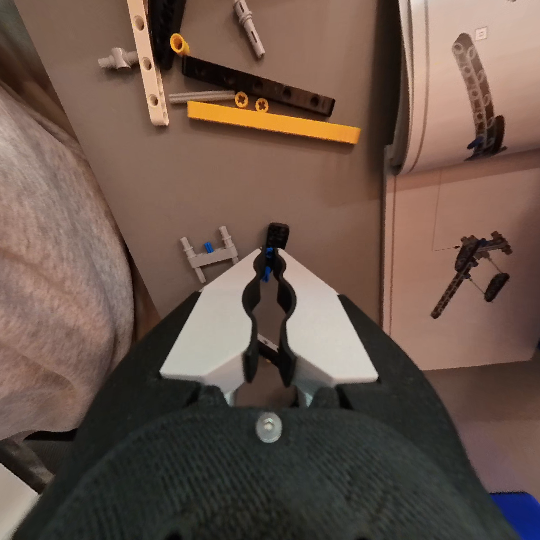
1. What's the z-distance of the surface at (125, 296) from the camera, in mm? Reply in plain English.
From where the picture was taken, the surface at (125, 296) is about 197 millimetres away.
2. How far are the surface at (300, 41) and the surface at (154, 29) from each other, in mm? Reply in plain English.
Straight-line distance, the surface at (300, 41) to the surface at (154, 29): 77 millimetres.
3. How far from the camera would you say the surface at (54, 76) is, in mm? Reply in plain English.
In camera coordinates, the surface at (54, 76) has a depth of 134 millimetres.
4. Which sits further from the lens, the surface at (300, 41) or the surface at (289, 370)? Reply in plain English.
Ranking the surface at (289, 370) and the surface at (300, 41) by depth, the farther comes out as the surface at (300, 41).
